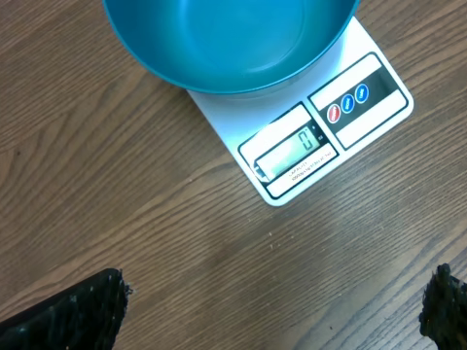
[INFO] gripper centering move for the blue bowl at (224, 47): left by 4.7 centimeters; up by 5.3 centimeters
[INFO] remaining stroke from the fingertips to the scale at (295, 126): 18.5 centimeters
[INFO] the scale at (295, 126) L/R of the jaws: right
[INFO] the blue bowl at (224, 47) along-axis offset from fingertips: 21.3 centimeters
